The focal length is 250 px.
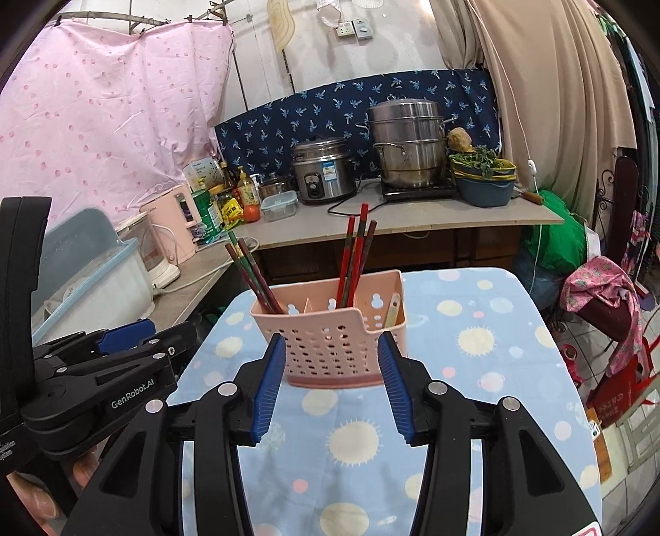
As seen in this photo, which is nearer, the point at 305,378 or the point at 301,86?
the point at 305,378

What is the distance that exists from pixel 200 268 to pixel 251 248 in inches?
7.12

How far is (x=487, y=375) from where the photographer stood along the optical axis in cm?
29.1

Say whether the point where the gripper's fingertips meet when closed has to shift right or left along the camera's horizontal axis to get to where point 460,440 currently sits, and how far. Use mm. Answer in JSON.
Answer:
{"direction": "right", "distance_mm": 34}

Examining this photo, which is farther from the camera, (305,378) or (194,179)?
(194,179)

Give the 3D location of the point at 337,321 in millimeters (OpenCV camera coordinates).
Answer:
(6, 49, 278)

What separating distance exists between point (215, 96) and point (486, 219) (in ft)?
4.529

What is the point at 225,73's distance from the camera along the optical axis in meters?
0.980

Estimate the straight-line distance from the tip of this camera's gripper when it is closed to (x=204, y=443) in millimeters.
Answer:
86

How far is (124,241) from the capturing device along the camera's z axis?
0.506 m

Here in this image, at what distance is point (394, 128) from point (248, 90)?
36.03 inches

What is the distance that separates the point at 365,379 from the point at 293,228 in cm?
62.5

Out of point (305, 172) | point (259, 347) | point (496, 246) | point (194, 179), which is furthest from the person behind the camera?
point (194, 179)

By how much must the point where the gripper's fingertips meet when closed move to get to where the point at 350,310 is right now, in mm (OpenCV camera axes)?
(19, -2, 138)

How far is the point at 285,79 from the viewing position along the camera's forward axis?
3.373 feet

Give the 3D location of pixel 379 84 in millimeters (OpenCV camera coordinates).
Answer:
(219, -877, 908)

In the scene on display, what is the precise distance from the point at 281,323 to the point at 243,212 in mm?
856

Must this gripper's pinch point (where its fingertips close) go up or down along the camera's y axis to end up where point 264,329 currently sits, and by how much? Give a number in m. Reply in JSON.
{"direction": "down", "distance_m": 0.029}

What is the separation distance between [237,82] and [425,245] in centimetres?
130.5

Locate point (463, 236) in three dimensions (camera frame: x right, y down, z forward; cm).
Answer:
(45.7, -14.1, 79.6)

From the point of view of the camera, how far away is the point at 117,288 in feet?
1.326

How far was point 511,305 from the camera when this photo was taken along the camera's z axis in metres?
0.388

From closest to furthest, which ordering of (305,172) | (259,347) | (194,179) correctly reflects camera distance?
1. (259,347)
2. (305,172)
3. (194,179)

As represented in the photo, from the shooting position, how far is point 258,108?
1043mm

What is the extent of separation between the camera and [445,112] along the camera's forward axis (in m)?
0.923

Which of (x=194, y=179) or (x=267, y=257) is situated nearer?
(x=267, y=257)

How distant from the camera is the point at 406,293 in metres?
0.492
